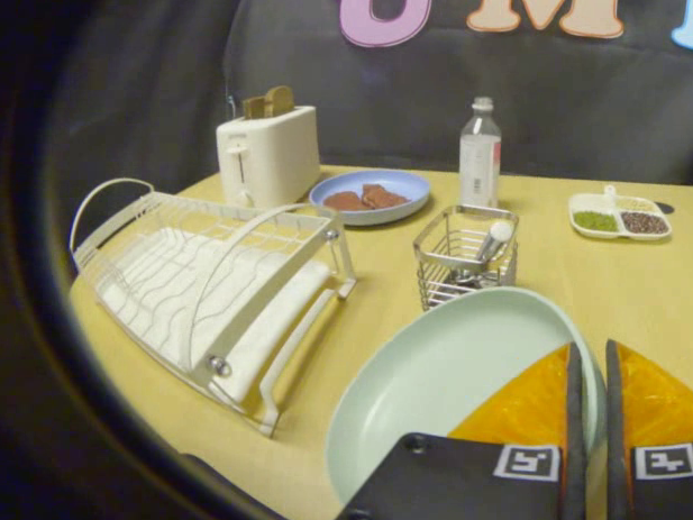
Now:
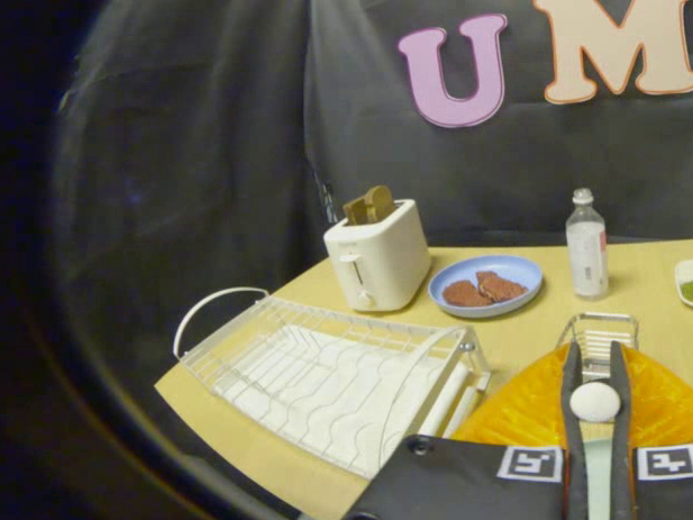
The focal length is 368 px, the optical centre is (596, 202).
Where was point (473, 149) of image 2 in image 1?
[385, 71]
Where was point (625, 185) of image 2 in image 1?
[530, 121]
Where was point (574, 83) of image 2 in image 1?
[498, 14]
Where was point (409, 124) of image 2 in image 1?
[328, 41]
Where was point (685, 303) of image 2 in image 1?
[576, 230]
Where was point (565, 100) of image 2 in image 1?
[486, 28]
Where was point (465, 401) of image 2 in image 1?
[320, 303]
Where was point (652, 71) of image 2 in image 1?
[578, 13]
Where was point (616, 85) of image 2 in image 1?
[539, 21]
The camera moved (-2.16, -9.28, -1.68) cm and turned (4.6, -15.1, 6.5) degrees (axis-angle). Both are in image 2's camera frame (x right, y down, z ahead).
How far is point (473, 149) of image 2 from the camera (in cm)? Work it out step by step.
Same point in image 1: (385, 71)
Lens distortion: too large to triangulate
Depth ≈ 85.2 cm
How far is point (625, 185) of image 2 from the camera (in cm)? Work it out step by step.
Same point in image 1: (530, 121)
Lens distortion: too large to triangulate
Depth ≈ 85.1 cm
